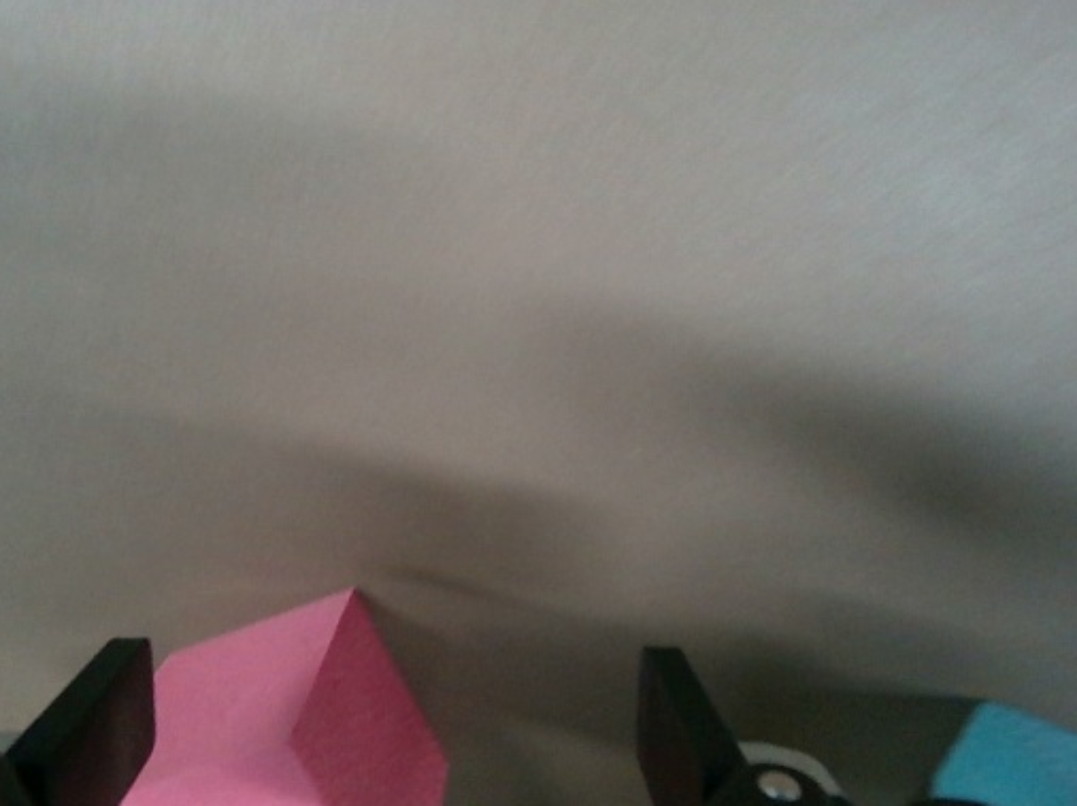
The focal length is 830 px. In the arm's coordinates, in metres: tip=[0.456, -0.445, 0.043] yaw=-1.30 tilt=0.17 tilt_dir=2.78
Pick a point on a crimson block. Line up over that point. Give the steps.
Crimson block: pixel (275, 770)
Where the gripper would land: (429, 571)
Error right in the picture ≈ -0.023 m
Error up in the picture ≈ -0.013 m
Picture right, in the arm's axes = (cos(yaw), sin(yaw)) = (cos(-1.30), sin(-1.30)) = (0.267, -0.964)
Picture up, in the arm's axes = (-sin(yaw), cos(yaw)) = (0.964, 0.267)
Move = error right × picture right + error up × picture up = -0.023 × (0.267, -0.964) + (-0.013) × (0.964, 0.267) = (-0.019, 0.019) m
New position = tip + move = (0.456, -0.445) + (-0.019, 0.019) = (0.437, -0.426) m
Length of the move = √((-0.019)² + 0.019²) = 0.027 m
Already lined up (within 0.02 m)? 0.027 ≥ 0.02, so no
